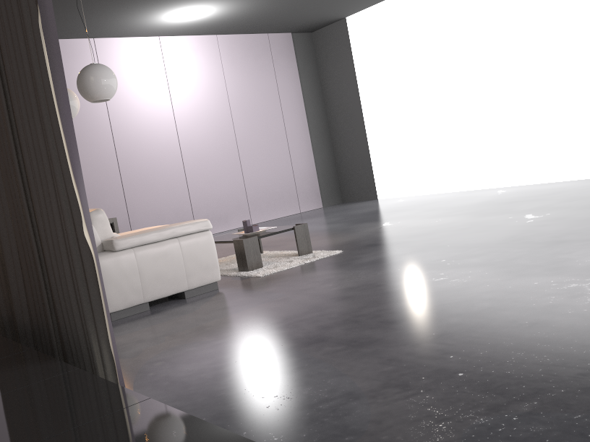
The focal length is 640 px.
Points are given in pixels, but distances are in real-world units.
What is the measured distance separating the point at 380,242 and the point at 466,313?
272cm

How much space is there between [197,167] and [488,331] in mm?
7295

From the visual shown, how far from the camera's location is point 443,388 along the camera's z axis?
2123 mm

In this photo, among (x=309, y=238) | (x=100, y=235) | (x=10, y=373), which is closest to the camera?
(x=10, y=373)

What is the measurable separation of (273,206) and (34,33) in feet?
27.0

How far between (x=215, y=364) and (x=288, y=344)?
1.14 feet

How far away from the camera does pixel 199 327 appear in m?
3.62

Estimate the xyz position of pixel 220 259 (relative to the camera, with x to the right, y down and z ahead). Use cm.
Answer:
(-74, 38, 634)

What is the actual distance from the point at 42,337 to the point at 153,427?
5.48ft

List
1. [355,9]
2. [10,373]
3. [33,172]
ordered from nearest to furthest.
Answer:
[10,373]
[33,172]
[355,9]

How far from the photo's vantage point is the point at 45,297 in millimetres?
2673

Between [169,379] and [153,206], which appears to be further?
[153,206]

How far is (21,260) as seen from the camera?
2.86 metres

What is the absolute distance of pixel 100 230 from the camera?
4.44 metres

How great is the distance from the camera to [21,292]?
9.69ft

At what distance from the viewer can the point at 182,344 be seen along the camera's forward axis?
3.31 m

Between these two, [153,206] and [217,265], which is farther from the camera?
[153,206]

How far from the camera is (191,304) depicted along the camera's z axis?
4.34m

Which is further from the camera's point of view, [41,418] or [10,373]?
[10,373]

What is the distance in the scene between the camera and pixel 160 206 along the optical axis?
9068 mm

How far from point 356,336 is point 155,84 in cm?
705

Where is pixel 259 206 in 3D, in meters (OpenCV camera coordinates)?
(-0.57, -0.24, 10.13)

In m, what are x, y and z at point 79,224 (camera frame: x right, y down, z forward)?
(-0.74, 0.01, 2.17)
